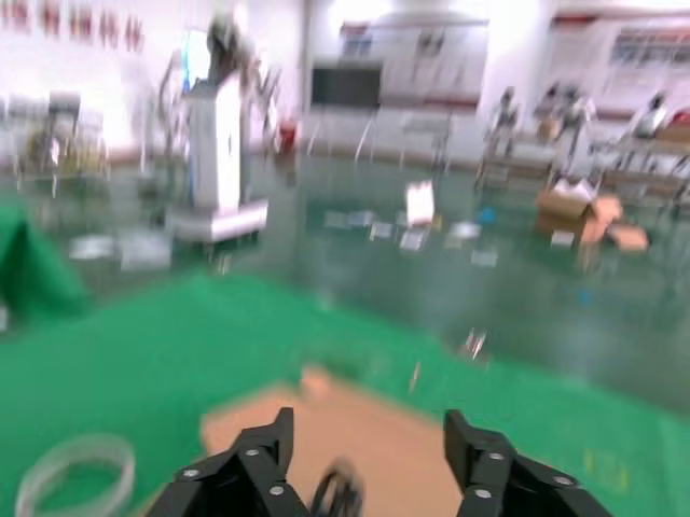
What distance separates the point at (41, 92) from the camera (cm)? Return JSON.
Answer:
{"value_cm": 435.5}
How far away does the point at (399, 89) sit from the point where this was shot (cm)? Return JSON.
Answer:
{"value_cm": 674.9}
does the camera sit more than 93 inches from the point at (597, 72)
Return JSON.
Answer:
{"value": true}
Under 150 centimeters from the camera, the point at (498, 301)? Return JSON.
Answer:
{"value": false}
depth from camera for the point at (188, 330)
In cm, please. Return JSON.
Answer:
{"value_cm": 66.8}
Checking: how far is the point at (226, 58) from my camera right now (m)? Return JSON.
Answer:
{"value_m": 2.532}
